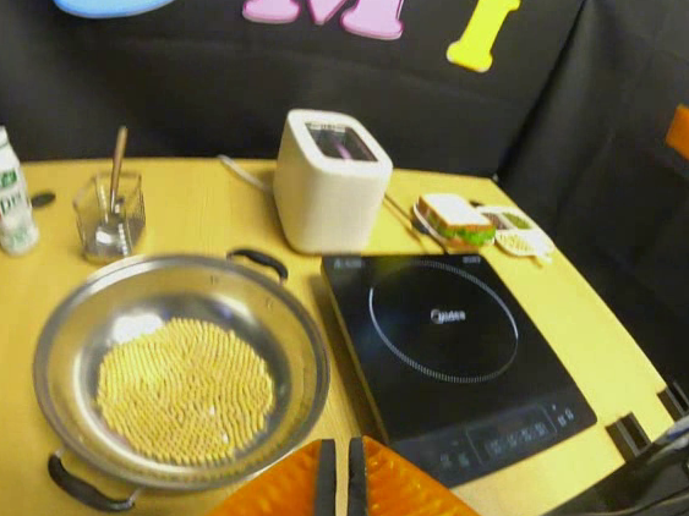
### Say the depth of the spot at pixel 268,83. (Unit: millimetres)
765

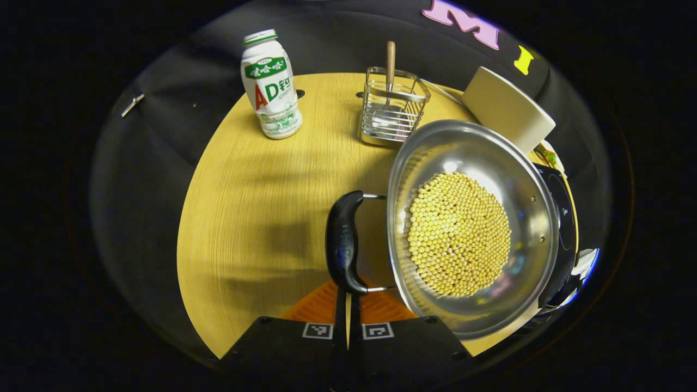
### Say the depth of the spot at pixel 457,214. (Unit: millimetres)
191

